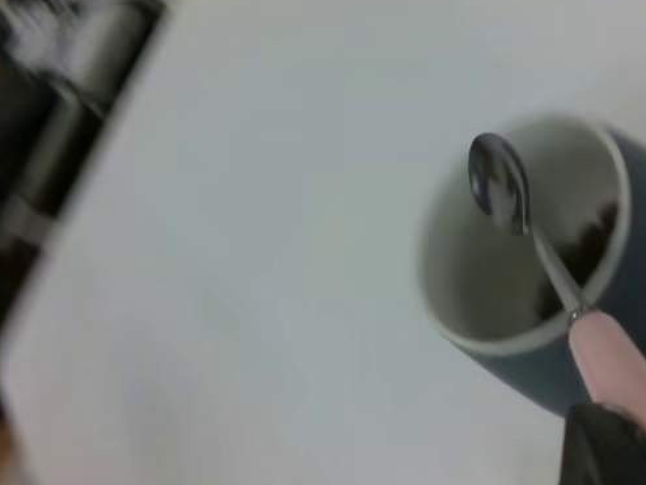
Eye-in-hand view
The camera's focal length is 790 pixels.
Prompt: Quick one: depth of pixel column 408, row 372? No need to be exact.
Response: 0.37 metres

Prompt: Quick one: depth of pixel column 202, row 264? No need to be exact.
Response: 0.55 metres

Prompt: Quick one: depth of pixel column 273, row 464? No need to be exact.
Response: 0.43 metres

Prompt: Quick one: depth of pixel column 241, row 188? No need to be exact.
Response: 0.55 metres

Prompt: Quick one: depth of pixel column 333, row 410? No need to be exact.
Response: 0.40 metres

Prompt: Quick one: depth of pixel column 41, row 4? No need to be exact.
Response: 1.47 metres

